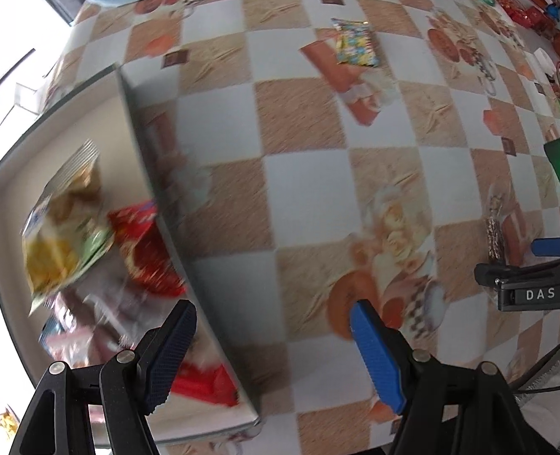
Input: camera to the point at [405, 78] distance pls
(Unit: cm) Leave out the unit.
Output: 20.5
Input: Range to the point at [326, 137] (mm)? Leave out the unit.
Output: 202
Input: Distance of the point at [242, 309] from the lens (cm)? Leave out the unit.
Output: 19.6
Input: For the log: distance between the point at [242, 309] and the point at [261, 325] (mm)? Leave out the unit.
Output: 20
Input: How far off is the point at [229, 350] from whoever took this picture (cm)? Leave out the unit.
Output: 19.5
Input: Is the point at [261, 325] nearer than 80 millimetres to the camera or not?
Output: No.
